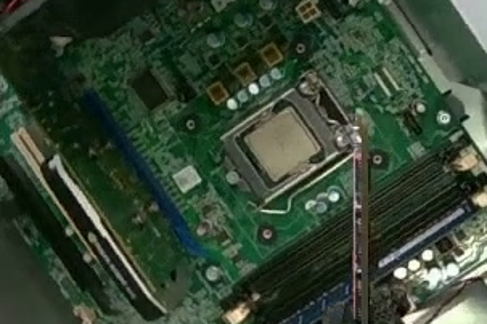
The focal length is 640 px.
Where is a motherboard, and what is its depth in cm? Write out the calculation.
Pixel: (164, 156)
Opposite edges: (38, 254), (414, 51)
Apparent span = √((414 − 38)² + (254 − 51)²) = 427 px
Actual span ≈ 24.3 cm
Depth = focal length × actual span ÷ apparent span = 640 × 24.3 ÷ 427 = 36.4 cm
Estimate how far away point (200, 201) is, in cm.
35.9
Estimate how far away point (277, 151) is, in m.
0.350
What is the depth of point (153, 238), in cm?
31.8
